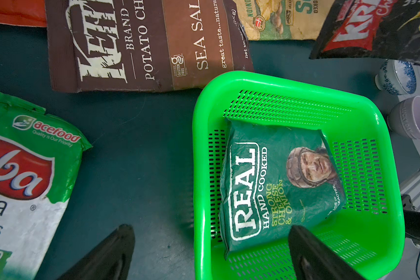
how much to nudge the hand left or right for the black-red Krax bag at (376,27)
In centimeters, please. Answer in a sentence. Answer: Lining my fingers up with the black-red Krax bag at (376,27) takes a sideways move of 23.8 cm to the right.
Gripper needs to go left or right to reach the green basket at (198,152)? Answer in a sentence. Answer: In the photo, the green basket at (198,152) is found to the left of the gripper.
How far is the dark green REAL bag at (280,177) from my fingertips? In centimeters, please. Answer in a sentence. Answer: The distance from the fingertips to the dark green REAL bag at (280,177) is 21.9 cm.
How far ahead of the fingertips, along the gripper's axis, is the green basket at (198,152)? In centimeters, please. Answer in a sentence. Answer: Counting only the direction the gripper points, the green basket at (198,152) is ahead of the jaw tips by 8.3 cm.
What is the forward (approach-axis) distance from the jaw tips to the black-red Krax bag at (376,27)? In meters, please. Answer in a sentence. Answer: The gripper's remaining advance to be level with the black-red Krax bag at (376,27) is 0.219 m.
